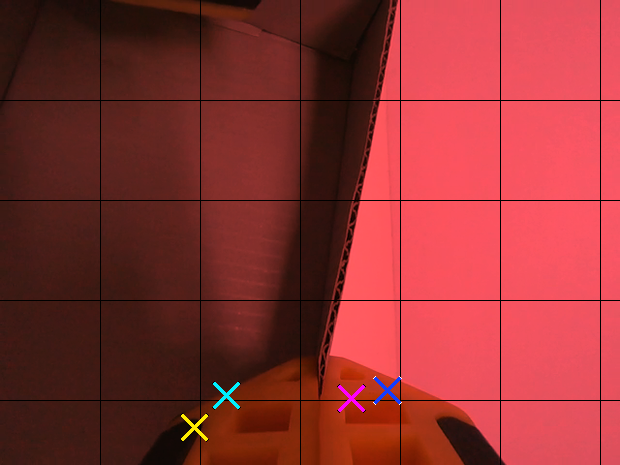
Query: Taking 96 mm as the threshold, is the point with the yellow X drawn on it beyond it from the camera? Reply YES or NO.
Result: NO.
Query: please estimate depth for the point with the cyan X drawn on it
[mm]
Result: Roughly 72 mm.
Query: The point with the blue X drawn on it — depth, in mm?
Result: Roughly 72 mm.
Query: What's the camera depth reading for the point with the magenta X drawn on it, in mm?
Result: Roughly 71 mm.
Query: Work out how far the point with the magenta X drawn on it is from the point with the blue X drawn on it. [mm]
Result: Roughly 7 mm.
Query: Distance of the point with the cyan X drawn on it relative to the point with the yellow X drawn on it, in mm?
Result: Roughly 10 mm.
